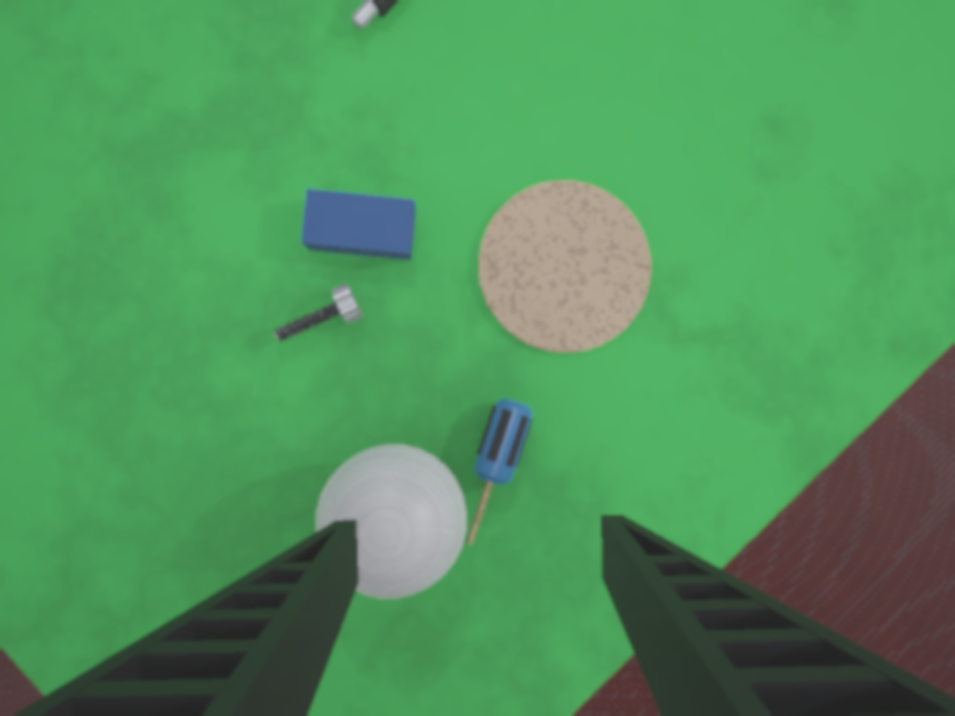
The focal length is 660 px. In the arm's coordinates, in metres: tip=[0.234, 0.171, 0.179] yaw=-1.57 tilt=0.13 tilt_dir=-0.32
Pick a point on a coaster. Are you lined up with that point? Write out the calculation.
Coaster: pixel (564, 265)
Spot straight below the gripper: (462, 463)
Offset right in the image ≈ 0.054 m
Offset up in the image ≈ 0.099 m
Image right, in the arm's axes = (cos(yaw), sin(yaw)) = (cos(-1.57), sin(-1.57)) = (0.001, -1.000)
Image up, in the arm's axes = (-sin(yaw), cos(yaw)) = (1.000, 0.001)
Move = offset right × image right + offset up × image up = 0.054 × (0.001, -1.000) + 0.099 × (1.000, 0.001) = (0.099, -0.054) m
New position = tip + move = (0.234, 0.171) + (0.099, -0.054) = (0.333, 0.117) m
Distance to move = √(0.099² + (-0.054)²) = 0.113 m
Lined up (within 0.02 m)? 0.113 ≥ 0.02, so no
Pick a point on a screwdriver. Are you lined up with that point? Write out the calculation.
Screwdriver: pixel (500, 450)
Spot straight below the gripper: (462, 463)
Offset right in the image ≈ 0.018 m
Offset up in the image ≈ 0.008 m
Image right, in the arm's axes = (cos(yaw), sin(yaw)) = (cos(-1.57), sin(-1.57)) = (0.001, -1.000)
Image up, in the arm's axes = (-sin(yaw), cos(yaw)) = (1.000, 0.001)
Move = offset right × image right + offset up × image up = 0.018 × (0.001, -1.000) + 0.008 × (1.000, 0.001) = (0.008, -0.018) m
New position = tip + move = (0.234, 0.171) + (0.008, -0.018) = (0.242, 0.153) m
Distance to move = √(0.008² + (-0.018)²) = 0.01970 m
Lined up (within 0.02 m)? 0.01970 < 0.02, so yes
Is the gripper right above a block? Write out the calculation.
Block: pixel (359, 224)
Spot straight below the gripper: (462, 463)
Offset right in the image ≈ -0.048 m
Offset up in the image ≈ 0.118 m
Image right, in the arm's axes = (cos(yaw), sin(yaw)) = (cos(-1.57), sin(-1.57)) = (0.001, -1.000)
Image up, in the arm's axes = (-sin(yaw), cos(yaw)) = (1.000, 0.001)
Move = offset right × image right + offset up × image up = -0.048 × (0.001, -1.000) + 0.118 × (1.000, 0.001) = (0.118, 0.048) m
New position = tip + move = (0.234, 0.171) + (0.118, 0.048) = (0.352, 0.219) m
Distance to move = √(0.118² + 0.048²) = 0.127 m
Lined up (within 0.02 m)? 0.127 ≥ 0.02, so no
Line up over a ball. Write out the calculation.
Ball: pixel (398, 517)
Spot straight below the gripper: (462, 463)
Offset right in the image ≈ -0.028 m
Offset up in the image ≈ -0.014 m
Image right, in the arm's axes = (cos(yaw), sin(yaw)) = (cos(-1.57), sin(-1.57)) = (0.001, -1.000)
Image up, in the arm's axes = (-sin(yaw), cos(yaw)) = (1.000, 0.001)
Move = offset right × image right + offset up × image up = -0.028 × (0.001, -1.000) + (-0.014) × (1.000, 0.001) = (-0.014, 0.028) m
New position = tip + move = (0.234, 0.171) + (-0.014, 0.028) = (0.220, 0.199) m
Distance to move = √((-0.014)² + 0.028²) = 0.031 m
Lined up before the move (within 0.02 m)? 0.031 ≥ 0.02, so no
